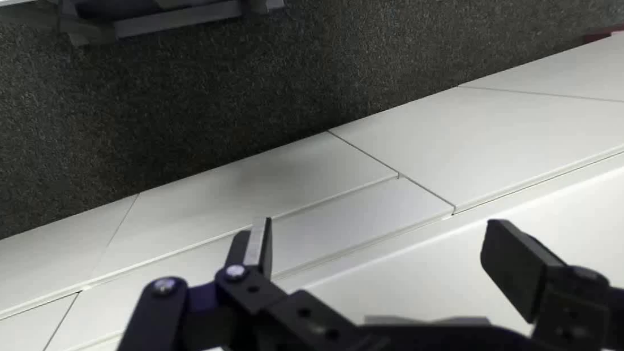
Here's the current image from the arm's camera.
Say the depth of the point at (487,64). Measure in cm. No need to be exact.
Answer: roughly 111 cm
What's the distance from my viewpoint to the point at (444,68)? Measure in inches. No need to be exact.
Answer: roughly 42 in
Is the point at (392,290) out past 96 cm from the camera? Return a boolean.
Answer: false
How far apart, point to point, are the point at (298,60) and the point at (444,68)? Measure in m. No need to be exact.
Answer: roughly 0.38 m
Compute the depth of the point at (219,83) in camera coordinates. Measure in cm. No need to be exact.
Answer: roughly 95 cm
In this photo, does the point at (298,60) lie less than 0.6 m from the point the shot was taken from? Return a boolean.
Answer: false
